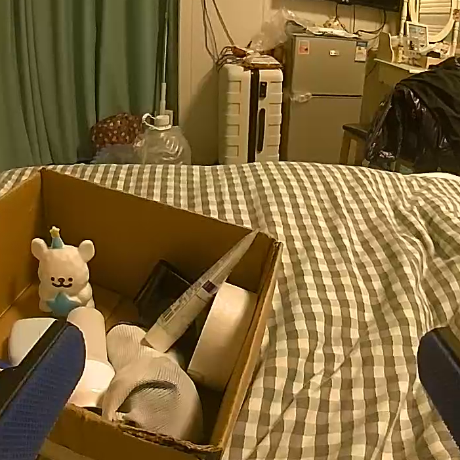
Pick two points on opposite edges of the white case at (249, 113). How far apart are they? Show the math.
Actual size ≈ 29.9 cm
Opposite edges: (219, 113), (281, 114)
Size in the image = √((281 − 219)² + (114 − 113)²) = 62 px
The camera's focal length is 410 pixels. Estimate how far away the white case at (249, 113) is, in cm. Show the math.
Distance from the camera = focal length × actual size / size in the image = 410 × 29.9 / 62 = 197.7 cm
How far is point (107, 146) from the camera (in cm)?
204.5
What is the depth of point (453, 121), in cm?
124.8
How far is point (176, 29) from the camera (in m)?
2.058
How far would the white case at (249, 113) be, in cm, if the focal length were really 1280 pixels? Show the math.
Distance from the camera = focal length × actual size / size in the image = 1280 × 29.9 / 62 = 617.3 cm
